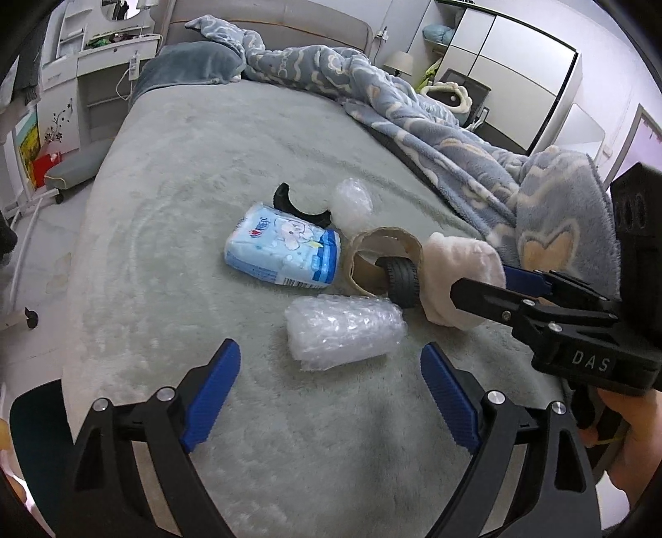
If I drew a straight line from pixel (x=274, y=164) to pixel (x=423, y=464), how long would it be?
[1] 0.31 m [2] 0.50 m
[1]
Who's farther from the camera here, pixel (x=368, y=390) or pixel (x=444, y=280)?
[1] pixel (x=368, y=390) [2] pixel (x=444, y=280)
[2]
Calculate the distance from pixel (x=368, y=390) to pixel (x=317, y=86).
[1] 0.95 m [2] 1.98 m
[1]
What's the front-to-back distance from pixel (x=359, y=421) to pixel (x=274, y=164), relative to the camera?
[1] 0.16 m [2] 0.08 m
[1]
From the viewpoint of this shot, is pixel (x=317, y=86) under 0.5 m away?
[1] No [2] Yes
[1]
Can you estimate how far pixel (x=425, y=121) is from pixel (x=444, y=280)?
[1] 0.12 m [2] 0.44 m [3] 0.23 m
[2]
